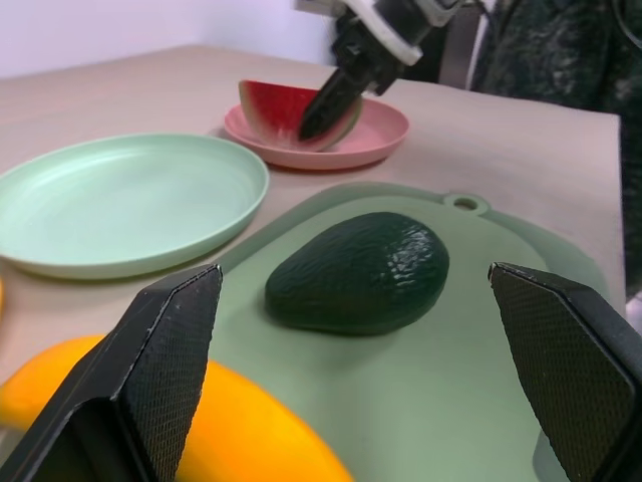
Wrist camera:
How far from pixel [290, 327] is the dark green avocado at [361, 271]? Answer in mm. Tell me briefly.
roughly 50 mm
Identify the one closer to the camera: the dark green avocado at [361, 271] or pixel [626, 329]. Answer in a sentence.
The closer one is pixel [626, 329].
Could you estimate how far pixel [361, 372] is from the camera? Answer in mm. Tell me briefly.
Looks like 178 mm.
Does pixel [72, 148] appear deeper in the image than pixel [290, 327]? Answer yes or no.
yes
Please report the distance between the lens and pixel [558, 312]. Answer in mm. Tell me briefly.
About 73 mm.
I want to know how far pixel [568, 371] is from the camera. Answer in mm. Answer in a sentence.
It's 69 mm away.
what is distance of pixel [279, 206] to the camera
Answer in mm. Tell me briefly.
Somewhere near 297 mm.
